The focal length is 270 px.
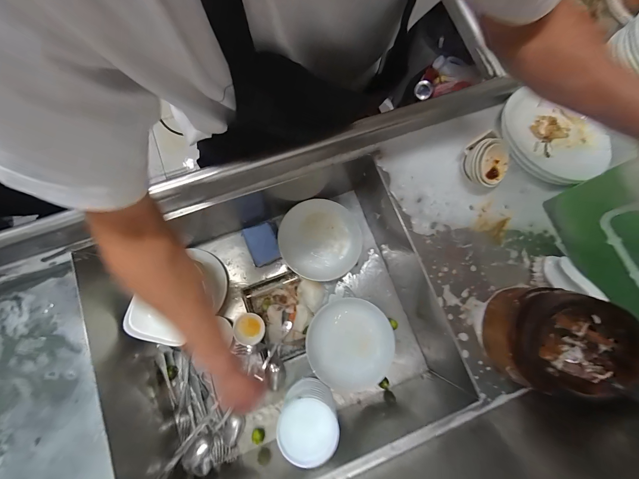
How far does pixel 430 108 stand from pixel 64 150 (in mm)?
587

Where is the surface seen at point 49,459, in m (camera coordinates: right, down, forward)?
(-0.465, 0.378, 0.462)

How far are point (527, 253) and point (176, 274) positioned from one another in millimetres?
617

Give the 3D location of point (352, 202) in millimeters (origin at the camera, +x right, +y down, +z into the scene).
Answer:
(90, -101, 737)

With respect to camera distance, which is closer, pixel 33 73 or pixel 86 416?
pixel 33 73

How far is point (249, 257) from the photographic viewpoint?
2.331ft

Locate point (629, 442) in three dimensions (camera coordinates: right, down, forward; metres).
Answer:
(0.406, 0.266, 0.352)

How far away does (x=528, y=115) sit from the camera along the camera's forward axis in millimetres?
576

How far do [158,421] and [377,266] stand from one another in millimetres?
616

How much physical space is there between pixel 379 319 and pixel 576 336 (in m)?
0.354

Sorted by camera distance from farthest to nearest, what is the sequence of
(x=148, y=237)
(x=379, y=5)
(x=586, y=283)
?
(x=586, y=283)
(x=148, y=237)
(x=379, y=5)

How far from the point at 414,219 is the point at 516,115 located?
12.32 inches

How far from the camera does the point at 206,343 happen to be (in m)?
0.359

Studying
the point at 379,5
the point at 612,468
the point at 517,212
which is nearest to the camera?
the point at 379,5

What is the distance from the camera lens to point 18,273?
1.555ft

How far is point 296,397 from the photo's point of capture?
1.648 ft

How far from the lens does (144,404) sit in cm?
58.9

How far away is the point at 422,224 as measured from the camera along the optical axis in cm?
53.3

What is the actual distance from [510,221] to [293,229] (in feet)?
1.536

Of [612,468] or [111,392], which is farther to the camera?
[111,392]

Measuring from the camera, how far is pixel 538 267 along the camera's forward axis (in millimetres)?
511

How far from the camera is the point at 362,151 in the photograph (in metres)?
0.556
